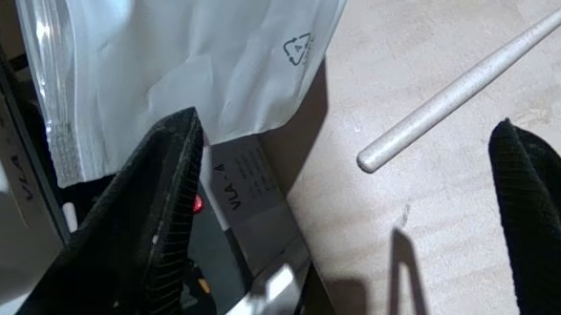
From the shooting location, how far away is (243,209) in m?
0.753

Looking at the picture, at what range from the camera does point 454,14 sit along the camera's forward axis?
276 millimetres

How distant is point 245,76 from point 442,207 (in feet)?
0.468

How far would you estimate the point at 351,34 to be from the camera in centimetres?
27.9

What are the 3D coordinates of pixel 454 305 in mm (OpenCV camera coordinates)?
(71, 60, 250)

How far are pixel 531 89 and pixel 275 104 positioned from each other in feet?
0.525

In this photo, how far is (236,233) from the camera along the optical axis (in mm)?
737

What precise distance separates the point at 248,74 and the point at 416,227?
139 mm

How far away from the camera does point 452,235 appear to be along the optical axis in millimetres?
256

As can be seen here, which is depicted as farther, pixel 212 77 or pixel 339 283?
pixel 339 283

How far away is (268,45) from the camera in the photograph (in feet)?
0.465

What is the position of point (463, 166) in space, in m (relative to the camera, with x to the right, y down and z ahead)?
(0.078, 0.004, 0.261)

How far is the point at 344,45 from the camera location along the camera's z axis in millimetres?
278

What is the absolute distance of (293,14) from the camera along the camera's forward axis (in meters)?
0.139

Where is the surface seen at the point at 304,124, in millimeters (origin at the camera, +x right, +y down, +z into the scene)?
(11, -15, 273)

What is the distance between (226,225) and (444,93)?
505 millimetres

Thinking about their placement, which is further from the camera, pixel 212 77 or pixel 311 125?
pixel 311 125

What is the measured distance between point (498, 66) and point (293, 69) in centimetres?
15.1

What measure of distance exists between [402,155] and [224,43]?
0.145 m

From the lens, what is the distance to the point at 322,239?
0.865ft

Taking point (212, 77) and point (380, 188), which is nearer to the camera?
point (212, 77)
